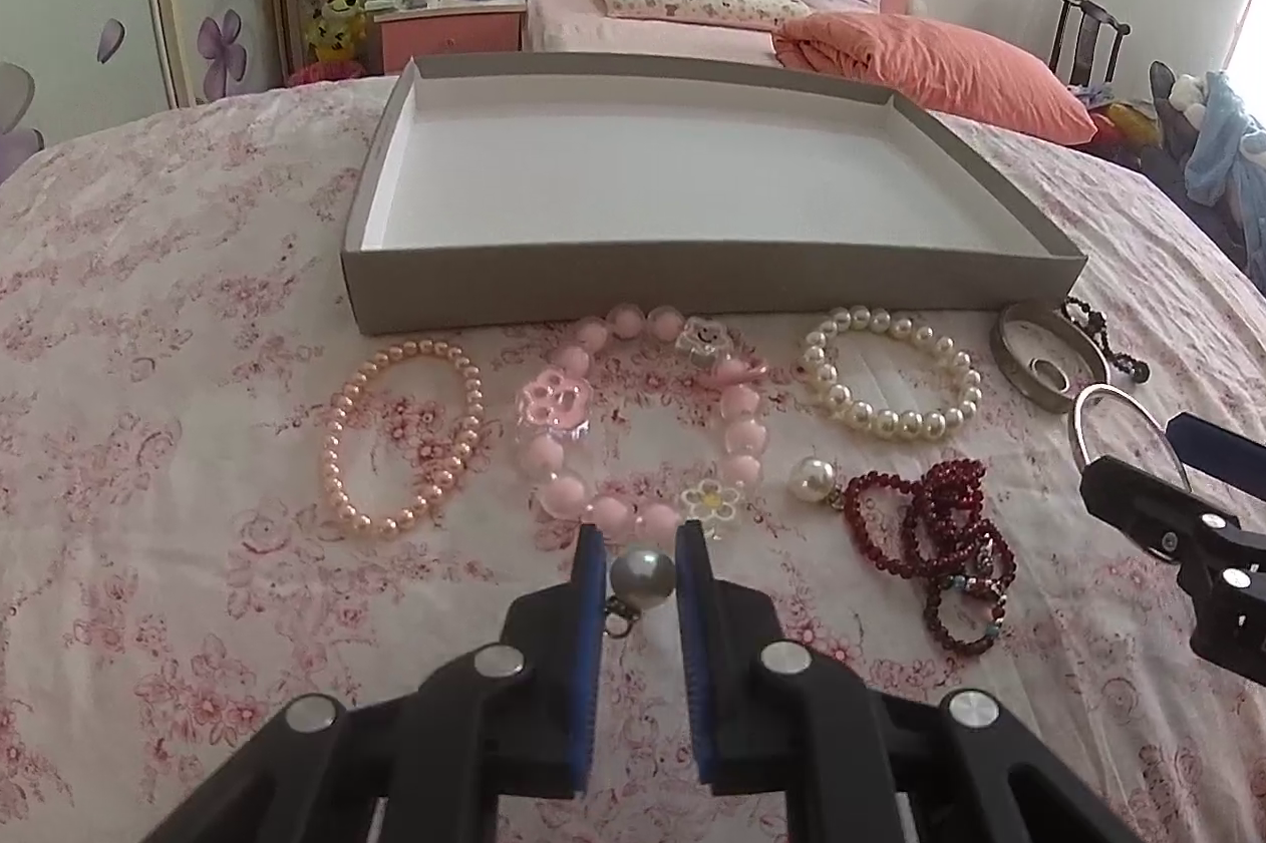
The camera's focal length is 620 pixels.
viewer distance to the pink floral bedspread near (127,482):
6 inches
the grey pearl bead near (640,577) distance from lens:
5 inches
